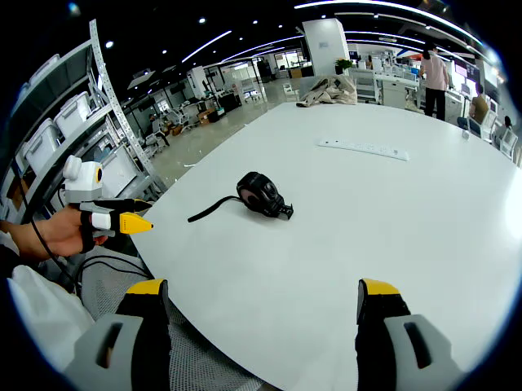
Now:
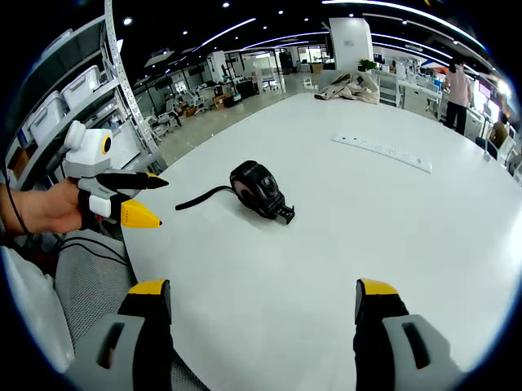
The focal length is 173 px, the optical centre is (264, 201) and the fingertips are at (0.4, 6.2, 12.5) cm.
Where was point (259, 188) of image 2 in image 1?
[263, 193]
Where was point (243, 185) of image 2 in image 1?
[249, 192]
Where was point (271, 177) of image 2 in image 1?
[271, 183]
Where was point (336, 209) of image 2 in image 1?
[327, 203]
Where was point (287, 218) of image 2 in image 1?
[287, 215]
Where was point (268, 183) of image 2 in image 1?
[270, 188]
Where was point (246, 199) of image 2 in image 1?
[252, 204]
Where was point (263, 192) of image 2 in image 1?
[266, 196]
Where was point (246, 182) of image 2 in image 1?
[252, 189]
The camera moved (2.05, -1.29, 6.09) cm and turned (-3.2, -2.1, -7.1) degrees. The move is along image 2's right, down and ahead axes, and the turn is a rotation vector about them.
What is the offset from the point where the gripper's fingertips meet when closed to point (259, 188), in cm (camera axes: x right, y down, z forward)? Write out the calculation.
Same point in image 1: (263, 193)
Lens distortion: small
Corrected for the turn = (263, 193) rotated by (3.2, 2.1, 7.1) degrees = (271, 184)
Shift in x = 271 - 259 = 12 px
Pixels from centre = 271 - 264 = 7 px
Depth = (focal length · move right - pixels from centre · move ahead) / shift = (173 · 2.05 - 7 · 6.09) / 12 = (354.65 - 42.63) / 12 = 312.02 / 12 = 26.0 cm
Right of the camera = (x - centre x) · depth / focal length = (259 - 264) · 26.0 / 173 = -0.8 cm
Down from the camera = (y - centre y) · depth / focal length = (188 - 201) · 26.0 / 173 = -2.0 cm
Offset = (right, down, depth) - fingertips = (-0.8, -2.0, 26.0) - (0.4, 6.2, 12.5) = (-1.2, -8.2, 13.5) cm
If I closed now, would that point be between the fingertips? no
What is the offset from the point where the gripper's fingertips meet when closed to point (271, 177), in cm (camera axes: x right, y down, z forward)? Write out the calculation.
Same point in image 1: (271, 183)
Lens distortion: small
Corrected for the turn = (271, 183) rotated by (3.2, 2.1, 7.1) degrees = (280, 175)
Shift in x = 280 - 271 = 9 px, too small to triangulate
Estimated depth ≈ 26.4 cm
Right of the camera = (x - centre x) · depth / focal length = (271 - 264) · 26.4 / 173 = 1.1 cm
Down from the camera = (y - centre y) · depth / focal length = (177 - 201) · 26.4 / 173 = -3.7 cm
Offset = (right, down, depth) - fingertips = (1.1, -3.7, 26.4) - (0.4, 6.2, 12.5) = (0.7, -9.9, 13.9) cm
If I closed now, would that point be between the fingertips? no
